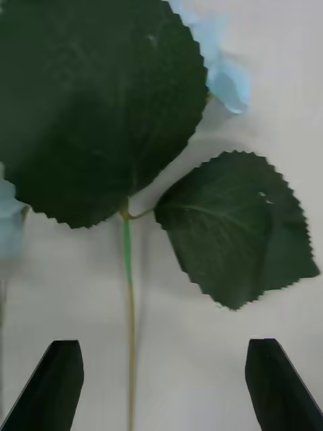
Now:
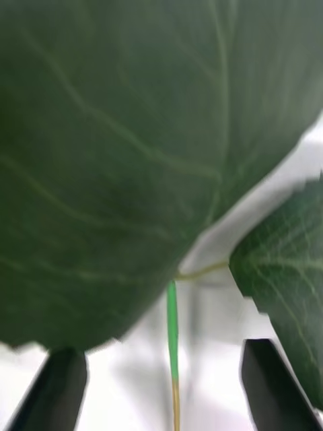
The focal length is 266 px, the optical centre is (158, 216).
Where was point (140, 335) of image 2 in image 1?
[110, 259]
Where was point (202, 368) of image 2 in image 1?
[148, 279]
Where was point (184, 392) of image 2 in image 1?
[137, 295]
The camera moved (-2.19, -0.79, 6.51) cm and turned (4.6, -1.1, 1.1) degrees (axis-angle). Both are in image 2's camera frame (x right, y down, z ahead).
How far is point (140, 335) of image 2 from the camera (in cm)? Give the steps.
In image 1: (110, 259)
Lens distortion: small
Without the rotation = (110, 259) rotated by (-4.6, 1.1, -1.1) degrees = (116, 282)
Disparity in y = 282 − 335 = -53 px
Pixels from centre = 282 − 216 = 66 px
Depth = (focal length × move down − pixels from centre × move ahead) ÷ disparity = (266 × (-0.79) − 66 × 6.51) ÷ (-53) = (-210.14 − 429.66) ÷ (-53) = -639.8 ÷ (-53) = 12.1 cm
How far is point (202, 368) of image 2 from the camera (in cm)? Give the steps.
In image 1: (148, 279)
Lens distortion: small
Without the rotation = (148, 279) rotated by (-4.6, 1.1, -1.1) degrees = (154, 302)
Disparity in y = 302 − 368 = -66 px
Pixels from centre = 302 − 216 = 86 px
Depth = (focal length × move down − pixels from centre × move ahead) ÷ disparity = (266 × (-0.79) − 86 × 6.51) ÷ (-66) = (-210.14 − 559.86) ÷ (-66) = -770 ÷ (-66) = 11.7 cm
